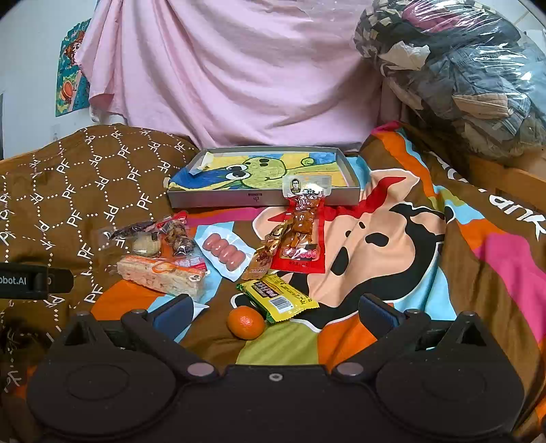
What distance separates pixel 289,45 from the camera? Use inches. 21.9 inches
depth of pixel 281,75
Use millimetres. 599 millimetres
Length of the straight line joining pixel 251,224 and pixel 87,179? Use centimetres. 35.0 centimetres
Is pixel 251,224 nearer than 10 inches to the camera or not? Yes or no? no
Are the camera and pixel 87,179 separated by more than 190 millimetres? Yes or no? yes
